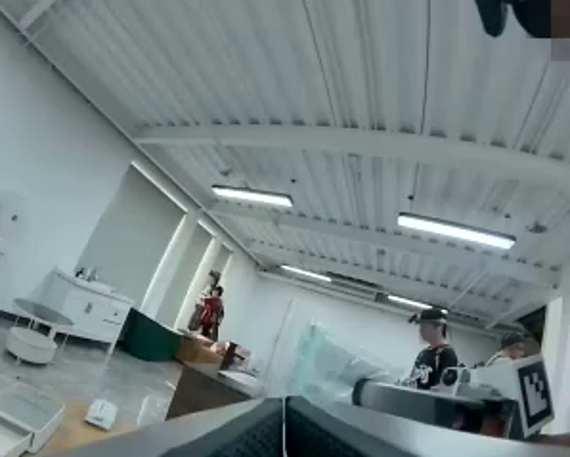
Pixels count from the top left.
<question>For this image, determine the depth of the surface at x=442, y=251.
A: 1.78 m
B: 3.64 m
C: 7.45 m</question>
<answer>B</answer>
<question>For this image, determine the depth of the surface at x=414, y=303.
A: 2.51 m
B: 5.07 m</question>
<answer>B</answer>
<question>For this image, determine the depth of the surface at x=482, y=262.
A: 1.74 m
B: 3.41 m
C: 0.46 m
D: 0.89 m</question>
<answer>B</answer>
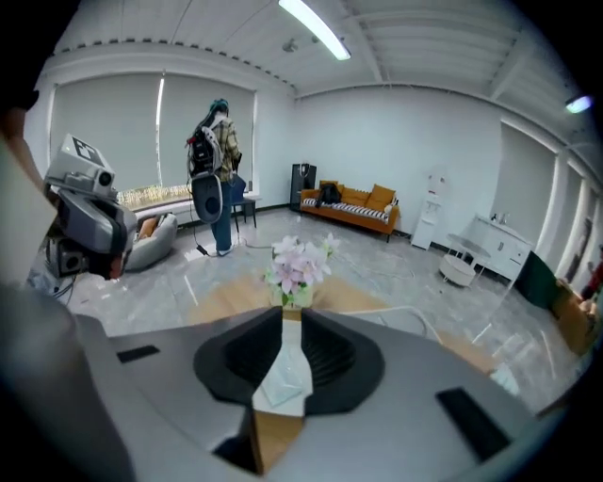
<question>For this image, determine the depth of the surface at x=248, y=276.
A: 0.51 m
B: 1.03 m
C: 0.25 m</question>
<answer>A</answer>
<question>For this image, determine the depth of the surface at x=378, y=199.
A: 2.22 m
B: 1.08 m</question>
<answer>A</answer>
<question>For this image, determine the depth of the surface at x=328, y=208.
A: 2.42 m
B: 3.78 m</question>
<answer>A</answer>
